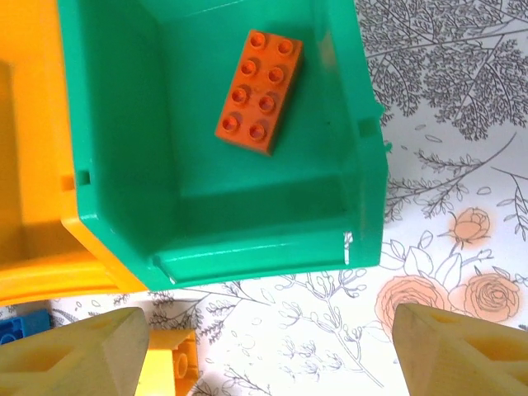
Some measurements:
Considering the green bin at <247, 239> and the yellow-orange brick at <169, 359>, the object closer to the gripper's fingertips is the green bin.
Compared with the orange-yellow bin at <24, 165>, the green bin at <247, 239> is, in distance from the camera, closer.
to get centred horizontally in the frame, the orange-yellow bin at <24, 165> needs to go right.
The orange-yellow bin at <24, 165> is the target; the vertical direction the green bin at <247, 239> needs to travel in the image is up.
